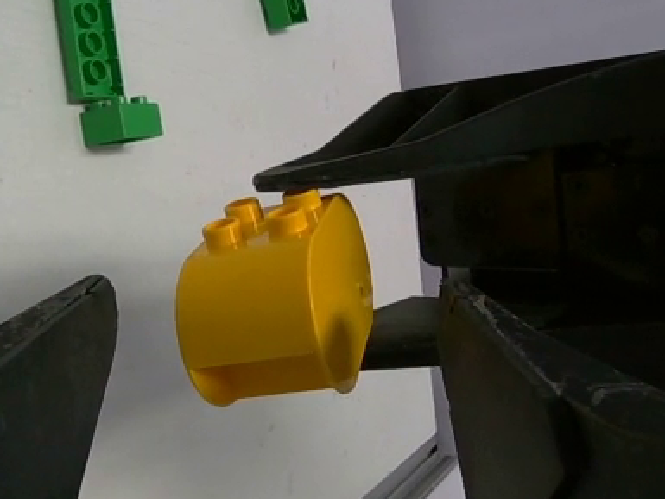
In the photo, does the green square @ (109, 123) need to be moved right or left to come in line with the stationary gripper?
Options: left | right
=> right
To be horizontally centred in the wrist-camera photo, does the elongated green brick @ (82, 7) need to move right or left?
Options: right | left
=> right
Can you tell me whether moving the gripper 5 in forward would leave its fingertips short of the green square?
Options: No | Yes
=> Yes
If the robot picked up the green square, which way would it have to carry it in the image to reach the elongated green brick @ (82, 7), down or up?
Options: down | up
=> up
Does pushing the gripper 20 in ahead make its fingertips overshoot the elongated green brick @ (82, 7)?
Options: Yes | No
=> Yes
